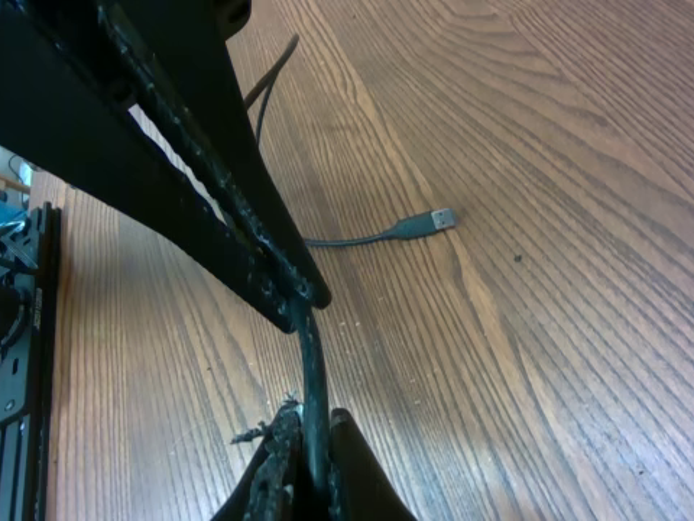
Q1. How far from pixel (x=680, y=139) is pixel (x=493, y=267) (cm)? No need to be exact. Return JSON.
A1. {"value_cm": 13}

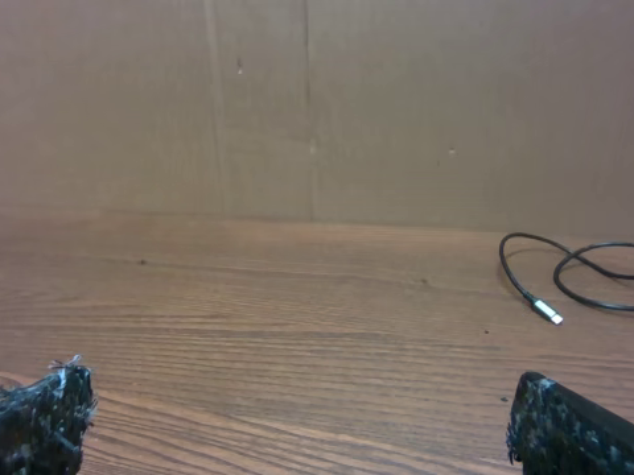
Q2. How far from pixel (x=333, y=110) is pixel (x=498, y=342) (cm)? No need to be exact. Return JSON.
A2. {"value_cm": 37}

